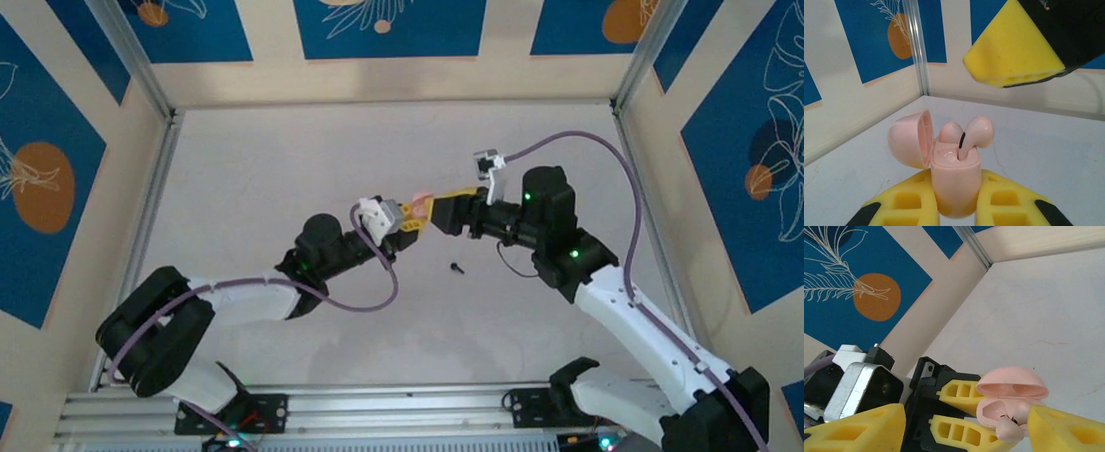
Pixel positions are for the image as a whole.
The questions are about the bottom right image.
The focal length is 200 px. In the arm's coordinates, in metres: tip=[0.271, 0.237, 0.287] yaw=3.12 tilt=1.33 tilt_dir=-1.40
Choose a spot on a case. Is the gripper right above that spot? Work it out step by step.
Case: pixel (1010, 403)
Going straight down, the gripper lands at: (1005, 438)
Error right in the picture ≈ 0.005 m
Error up in the picture ≈ 0.022 m
Picture right, in the arm's axes = (cos(yaw), sin(yaw)) = (cos(3.12), sin(3.12)) = (-1.000, 0.022)
Picture up, in the arm's axes = (-sin(yaw), cos(yaw)) = (-0.022, -1.000)
Move = error right · picture right + error up · picture up = 0.005 · (-1.000, 0.022) + 0.022 · (-0.022, -1.000) = (-0.005, -0.022) m
Target = tip + move = (0.271, 0.237) + (-0.005, -0.022) = (0.266, 0.215) m
Distance to move = √((-0.005)² + (-0.022)²) = 0.023 m
Lined up (within 0.02 m)? 0.023 ≥ 0.02, so no
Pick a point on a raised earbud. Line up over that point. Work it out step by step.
Raised earbud: pixel (1010, 428)
Going straight down, the gripper lands at: (1005, 438)
Error right in the picture ≈ 0.003 m
Error up in the picture ≈ 0.005 m
Picture right, in the arm's axes = (cos(yaw), sin(yaw)) = (cos(3.12), sin(3.12)) = (-1.000, 0.022)
Picture up, in the arm's axes = (-sin(yaw), cos(yaw)) = (-0.022, -1.000)
Move = error right · picture right + error up · picture up = 0.003 · (-1.000, 0.022) + 0.005 · (-0.022, -1.000) = (-0.003, -0.005) m
Target = tip + move = (0.271, 0.237) + (-0.003, -0.005) = (0.268, 0.232) m
Distance to move = √((-0.003)² + (-0.005)²) = 0.006 m
Lined up already (within 0.02 m)? 0.006 < 0.02, so yes
